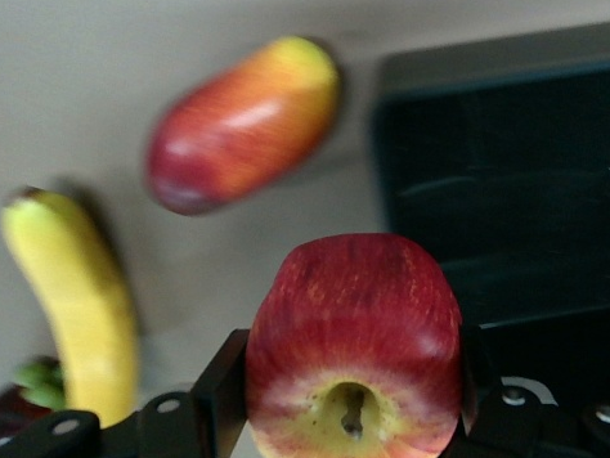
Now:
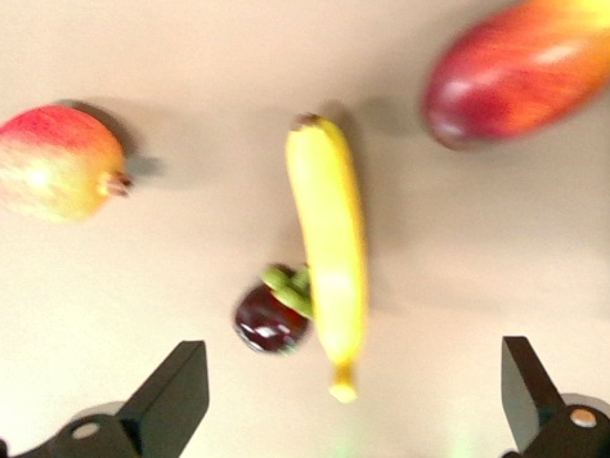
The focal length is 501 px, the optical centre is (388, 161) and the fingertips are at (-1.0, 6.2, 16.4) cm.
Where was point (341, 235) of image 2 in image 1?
[86, 315]
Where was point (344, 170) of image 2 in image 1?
[80, 245]
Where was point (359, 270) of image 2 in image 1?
[119, 350]
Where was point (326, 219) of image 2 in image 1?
[65, 299]
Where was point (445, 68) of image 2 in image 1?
[162, 134]
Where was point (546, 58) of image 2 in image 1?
[243, 120]
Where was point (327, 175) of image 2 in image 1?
[56, 251]
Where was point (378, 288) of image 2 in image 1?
[159, 366]
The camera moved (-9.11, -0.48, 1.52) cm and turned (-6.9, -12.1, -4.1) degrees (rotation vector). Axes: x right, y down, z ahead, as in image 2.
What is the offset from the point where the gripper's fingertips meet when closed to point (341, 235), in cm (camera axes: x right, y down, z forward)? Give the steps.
Match in image 1: (86, 315)
Lens distortion: small
Corrected for the turn = (86, 315) rotated by (6.9, 12.1, 4.1) degrees = (214, 224)
Shift in x = 214 − 341 = -127 px
Pixels from centre = 214 − 388 = -174 px
Depth = (focal length × move right − pixels from centre × move ahead) ÷ shift = (501 × (-9.11) − (-174) × 1.52) ÷ (-127) = (-4564.11 − (-264.48)) ÷ (-127) = -4299.63 ÷ (-127) = 33.9 cm
Right of the camera = (x − centre x) × depth ÷ focal length = (341 − 388) × 33.9 ÷ 501 = -3.2 cm
Down from the camera = (y − centre y) × depth ÷ focal length = (235 − 161) × 33.9 ÷ 501 = 5.0 cm
Offset = (right, down, depth) − fingertips = (-3.2, 5.0, 33.9) − (-1.0, 6.2, 16.4) = (-2.2, -1.2, 17.5) cm
Would the fingertips close on that exact spot? no
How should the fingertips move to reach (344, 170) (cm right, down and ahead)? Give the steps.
Match in image 1: (80, 245)
Lens distortion: small
Corrected for the turn = (80, 245) rotated by (6.9, 12.1, 4.1) degrees = (210, 162)
Shift in x = 210 − 344 = -134 px
Pixels from centre = 210 − 388 = -178 px
Depth = (focal length × move right − pixels from centre × move ahead) ÷ shift = (501 × (-9.11) − (-178) × 1.52) ÷ (-134) = (-4564.11 − (-270.56)) ÷ (-134) = -4293.55 ÷ (-134) = 32.0 cm
Right of the camera = (x − centre x) × depth ÷ focal length = (344 − 388) × 32.0 ÷ 501 = -2.8 cm
Down from the camera = (y − centre y) × depth ÷ focal length = (170 − 161) × 32.0 ÷ 501 = 0.6 cm
Offset = (right, down, depth) − fingertips = (-2.8, 0.6, 32.0) − (-1.0, 6.2, 16.4) = (-1.8, -5.6, 15.6) cm
Would the fingertips close on that exact spot? no
